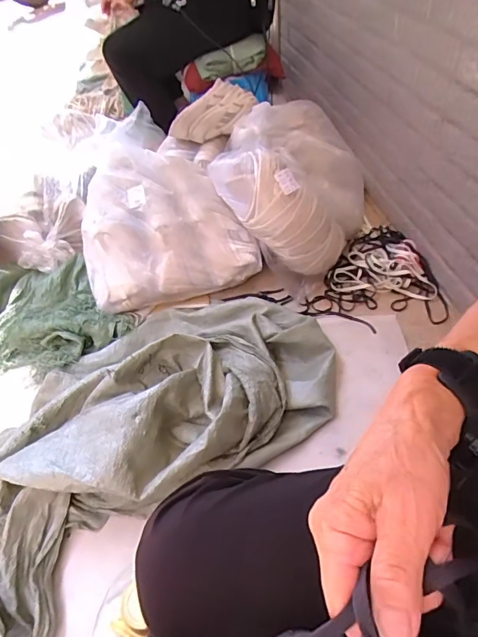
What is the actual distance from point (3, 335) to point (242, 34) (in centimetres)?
143.9

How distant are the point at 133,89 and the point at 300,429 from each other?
1357mm

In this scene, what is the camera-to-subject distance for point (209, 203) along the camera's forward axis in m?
1.100

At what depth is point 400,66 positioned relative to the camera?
3.382ft

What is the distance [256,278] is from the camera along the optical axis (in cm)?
110.9

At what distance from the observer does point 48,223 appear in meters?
1.199

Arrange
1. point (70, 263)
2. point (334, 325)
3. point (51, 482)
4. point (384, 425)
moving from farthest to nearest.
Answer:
point (70, 263) → point (334, 325) → point (51, 482) → point (384, 425)

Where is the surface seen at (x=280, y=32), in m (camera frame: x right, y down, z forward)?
(0.181, -1.239, 1.896)

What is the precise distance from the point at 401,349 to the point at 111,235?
0.704 metres

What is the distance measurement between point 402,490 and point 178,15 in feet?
5.723

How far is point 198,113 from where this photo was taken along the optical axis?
127.2 cm

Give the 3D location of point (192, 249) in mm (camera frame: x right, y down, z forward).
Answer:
(-115, -170, 1073)

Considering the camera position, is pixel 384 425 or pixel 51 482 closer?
pixel 384 425

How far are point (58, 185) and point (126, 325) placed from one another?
1.588 ft

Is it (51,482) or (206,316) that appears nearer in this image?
(51,482)

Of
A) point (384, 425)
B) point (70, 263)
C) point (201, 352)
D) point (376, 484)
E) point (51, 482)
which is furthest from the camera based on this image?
point (70, 263)

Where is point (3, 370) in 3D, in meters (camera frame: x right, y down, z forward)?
(-0.547, 0.121, 1.017)

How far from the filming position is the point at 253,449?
75.9cm

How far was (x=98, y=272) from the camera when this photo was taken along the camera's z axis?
1051 mm

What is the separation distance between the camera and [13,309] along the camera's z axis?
110.2cm

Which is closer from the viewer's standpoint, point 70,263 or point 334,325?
point 334,325

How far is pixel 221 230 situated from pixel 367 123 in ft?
1.678

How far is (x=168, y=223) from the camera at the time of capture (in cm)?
104.8
